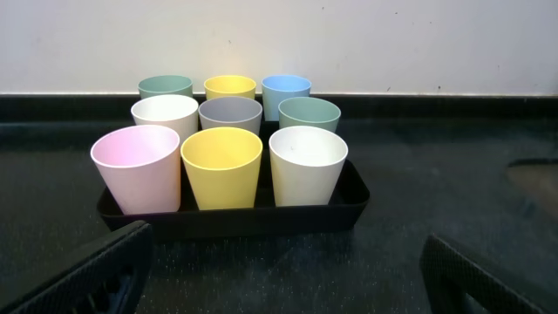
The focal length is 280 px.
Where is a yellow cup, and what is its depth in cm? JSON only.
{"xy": [221, 149], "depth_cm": 29.6}
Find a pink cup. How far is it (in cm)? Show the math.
Pixel: (134, 153)
Edge pixels: (134, 127), (137, 213)
Size in the image = sqrt((137 - 134)**2 + (213 - 127)**2) = 86 px
Physical size ~ 8.5 cm
Depth = focal length * physical size / size in the image = 280 * 8.5 / 86 = 27.7 cm
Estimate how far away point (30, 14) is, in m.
0.399
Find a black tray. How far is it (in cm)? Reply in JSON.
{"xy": [266, 219], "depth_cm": 26.7}
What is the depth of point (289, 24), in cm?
43.9
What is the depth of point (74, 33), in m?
0.415
